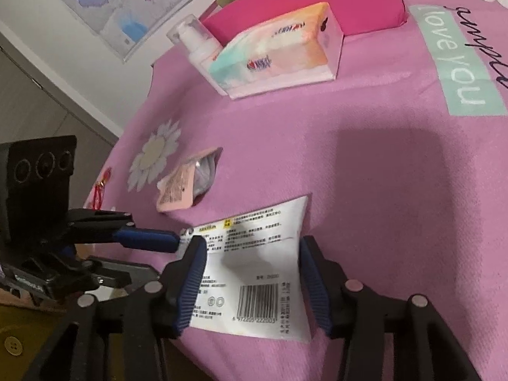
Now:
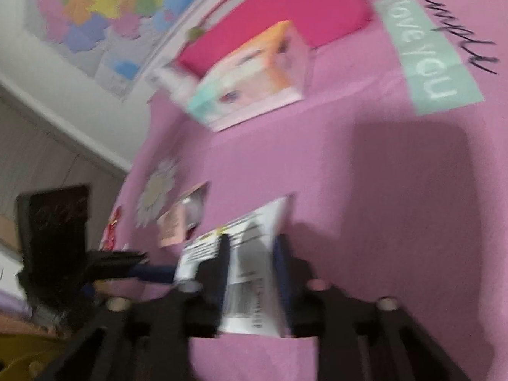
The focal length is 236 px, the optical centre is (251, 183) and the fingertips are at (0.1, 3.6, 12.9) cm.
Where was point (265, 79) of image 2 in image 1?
[301, 52]
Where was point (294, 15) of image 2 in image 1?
out of view
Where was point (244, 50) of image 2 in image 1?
[281, 21]
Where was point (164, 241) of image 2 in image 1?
[165, 205]
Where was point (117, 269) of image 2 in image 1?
[100, 233]
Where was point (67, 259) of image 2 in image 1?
[47, 218]
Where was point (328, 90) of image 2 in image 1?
[362, 76]
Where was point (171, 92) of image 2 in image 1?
[190, 52]
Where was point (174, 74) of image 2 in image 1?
[197, 33]
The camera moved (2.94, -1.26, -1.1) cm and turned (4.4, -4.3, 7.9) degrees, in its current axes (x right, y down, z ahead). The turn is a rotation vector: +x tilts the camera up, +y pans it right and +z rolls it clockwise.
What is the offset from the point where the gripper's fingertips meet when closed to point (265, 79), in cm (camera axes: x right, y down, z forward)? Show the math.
Match in image 1: (301, 52)
Lens distortion: too large to triangulate
Depth by eye ≈ 18.5 cm
Right of the camera ≈ 1.2 cm
Down from the camera ≈ -8.7 cm
From the fingertips = (right, down, depth) − fingertips = (1.2, -8.7, 18.5) − (0.1, 3.6, 12.9) = (1.1, -12.3, 5.6) cm
Is that point where the fingertips would close? no
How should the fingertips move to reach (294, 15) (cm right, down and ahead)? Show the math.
Match in image 1: out of view, so can't triangulate
Depth by eye ≈ 19.5 cm
Right of the camera ≈ 4.5 cm
Down from the camera ≈ -17.3 cm
From the fingertips = (right, down, depth) − fingertips = (4.5, -17.3, 19.5) − (0.1, 3.6, 12.9) = (4.4, -20.9, 6.6) cm
Is that point where the fingertips would close? no
